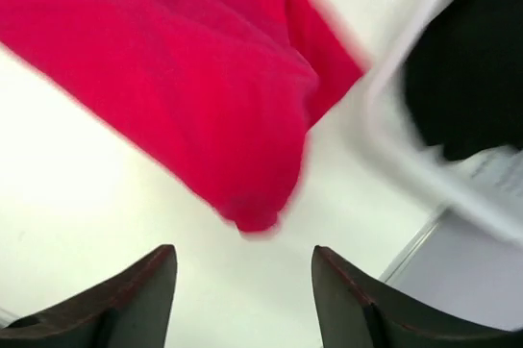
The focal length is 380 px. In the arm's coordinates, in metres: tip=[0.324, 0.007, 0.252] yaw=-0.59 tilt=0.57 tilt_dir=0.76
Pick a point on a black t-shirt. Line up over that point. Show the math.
Black t-shirt: pixel (486, 65)
Spot straight below the gripper: (212, 146)
Offset right in the image ~ 0.258 m
Offset up in the image ~ 0.077 m
Image right, in the arm's axes = (cos(yaw), sin(yaw)) = (cos(-0.59), sin(-0.59)) = (0.831, -0.556)
Image up, in the arm's axes = (-sin(yaw), cos(yaw)) = (0.556, 0.831)
Move = offset right * image right + offset up * image up = 0.258 * (0.831, -0.556) + 0.077 * (0.556, 0.831) = (0.257, -0.079) m
Target = tip + move = (0.324, 0.007) + (0.257, -0.079) = (0.581, -0.072) m
Distance to move = sqrt(0.257**2 + (-0.079)**2) = 0.269 m
Lined up to begin with (within 0.02 m)? 0.269 >= 0.02, so no
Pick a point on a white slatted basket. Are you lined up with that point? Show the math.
White slatted basket: pixel (438, 176)
Spot straight below the gripper: (212, 146)
Offset right in the image ~ 0.254 m
Offset up in the image ~ -0.040 m
Image right, in the arm's axes = (cos(yaw), sin(yaw)) = (cos(-0.59), sin(-0.59)) = (0.831, -0.556)
Image up, in the arm's axes = (-sin(yaw), cos(yaw)) = (0.556, 0.831)
Move = offset right * image right + offset up * image up = 0.254 * (0.831, -0.556) + (-0.040) * (0.556, 0.831) = (0.189, -0.174) m
Target = tip + move = (0.324, 0.007) + (0.189, -0.174) = (0.513, -0.167) m
Distance to move = sqrt(0.189**2 + (-0.174)**2) = 0.257 m
Lined up (within 0.02 m)? 0.257 >= 0.02, so no
